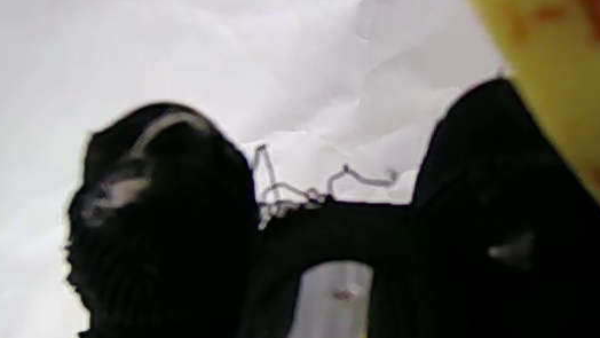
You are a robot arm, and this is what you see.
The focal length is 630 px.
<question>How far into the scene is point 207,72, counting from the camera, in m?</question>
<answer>0.666</answer>
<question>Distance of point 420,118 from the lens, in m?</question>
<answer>0.692</answer>
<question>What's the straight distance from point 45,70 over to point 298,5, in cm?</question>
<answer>24.0</answer>
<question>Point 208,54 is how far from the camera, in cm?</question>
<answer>65.9</answer>
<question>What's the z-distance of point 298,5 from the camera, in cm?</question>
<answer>66.8</answer>
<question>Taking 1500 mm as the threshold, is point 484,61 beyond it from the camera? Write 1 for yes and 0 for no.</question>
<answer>0</answer>
